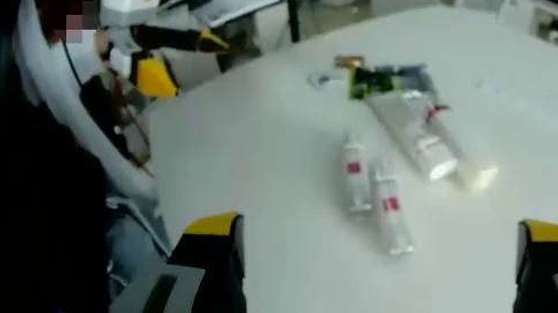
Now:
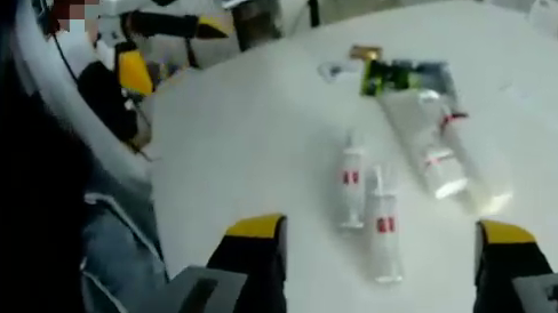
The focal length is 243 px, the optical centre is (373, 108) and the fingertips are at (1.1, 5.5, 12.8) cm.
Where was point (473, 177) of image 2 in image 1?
[460, 159]
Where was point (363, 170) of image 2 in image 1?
[363, 161]
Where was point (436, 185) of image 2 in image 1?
[428, 168]
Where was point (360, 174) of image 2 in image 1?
[361, 164]
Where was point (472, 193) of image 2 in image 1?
[462, 173]
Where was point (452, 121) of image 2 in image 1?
[436, 113]
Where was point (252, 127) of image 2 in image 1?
[251, 135]
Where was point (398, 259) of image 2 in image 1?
[406, 232]
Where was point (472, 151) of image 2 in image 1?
[457, 137]
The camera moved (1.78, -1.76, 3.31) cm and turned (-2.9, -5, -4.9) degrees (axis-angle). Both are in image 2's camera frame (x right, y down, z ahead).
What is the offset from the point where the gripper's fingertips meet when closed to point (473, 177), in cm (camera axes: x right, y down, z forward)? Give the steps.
Same point in image 1: (460, 159)
Lens distortion: too large to triangulate
Depth ~ 23.4 cm
Right of the camera ~ 10.5 cm
Down from the camera ~ 7.4 cm
Offset = (right, down, depth) - fingertips = (10.5, 7.4, 23.4) - (1.1, 5.5, 12.8) = (9.4, 1.9, 10.6) cm
Would closing now pinch that exact spot? no
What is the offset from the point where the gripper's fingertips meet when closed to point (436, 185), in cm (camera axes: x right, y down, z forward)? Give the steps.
Same point in image 1: (428, 168)
Lens distortion: too large to triangulate
Depth ~ 23.8 cm
Right of the camera ~ 6.5 cm
Down from the camera ~ 8.0 cm
Offset = (right, down, depth) - fingertips = (6.5, 8.0, 23.8) - (1.1, 5.5, 12.8) = (5.4, 2.5, 11.0) cm
Would closing now pinch that exact spot? no
